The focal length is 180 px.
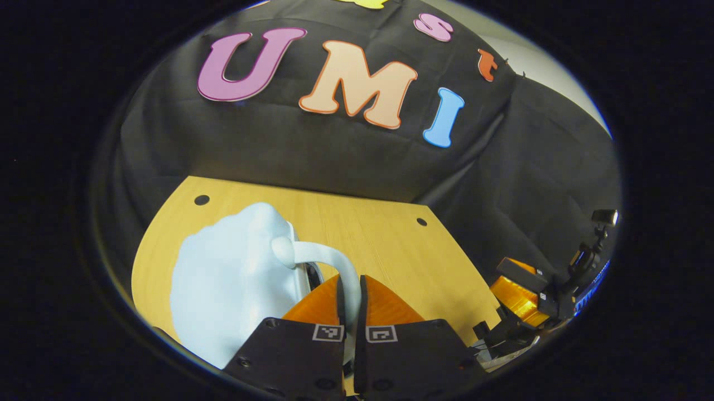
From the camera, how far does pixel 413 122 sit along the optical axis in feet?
1.820

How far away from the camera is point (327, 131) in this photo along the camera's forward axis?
0.495 m

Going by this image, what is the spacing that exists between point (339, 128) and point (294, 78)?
0.746ft

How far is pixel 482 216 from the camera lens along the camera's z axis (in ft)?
2.705

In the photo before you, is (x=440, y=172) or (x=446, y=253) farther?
(x=440, y=172)

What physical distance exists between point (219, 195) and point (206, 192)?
0.195ft

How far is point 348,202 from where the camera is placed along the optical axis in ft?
2.206

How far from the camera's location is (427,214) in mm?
792

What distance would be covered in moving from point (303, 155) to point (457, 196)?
2.680 ft

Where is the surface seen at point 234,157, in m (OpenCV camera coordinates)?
(-0.391, -0.171, 0.455)

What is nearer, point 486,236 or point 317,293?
point 317,293

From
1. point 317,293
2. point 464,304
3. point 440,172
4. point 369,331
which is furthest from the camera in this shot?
point 440,172

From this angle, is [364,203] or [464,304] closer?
[464,304]

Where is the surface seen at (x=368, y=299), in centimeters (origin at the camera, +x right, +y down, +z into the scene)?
(0.7, 6.9, 9.8)

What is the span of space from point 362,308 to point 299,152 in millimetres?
530

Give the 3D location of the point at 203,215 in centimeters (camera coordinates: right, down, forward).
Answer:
(-44.3, 3.7, 37.5)

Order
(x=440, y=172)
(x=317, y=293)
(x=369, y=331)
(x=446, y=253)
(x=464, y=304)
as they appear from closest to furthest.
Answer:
1. (x=369, y=331)
2. (x=317, y=293)
3. (x=464, y=304)
4. (x=446, y=253)
5. (x=440, y=172)

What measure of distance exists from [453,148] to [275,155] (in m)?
0.738

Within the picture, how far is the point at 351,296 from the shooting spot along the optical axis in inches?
4.23

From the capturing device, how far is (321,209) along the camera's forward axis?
585mm

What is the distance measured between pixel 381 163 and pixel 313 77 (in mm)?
419

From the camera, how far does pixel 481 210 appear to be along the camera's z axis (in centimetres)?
83.2

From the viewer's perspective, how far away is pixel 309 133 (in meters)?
0.481
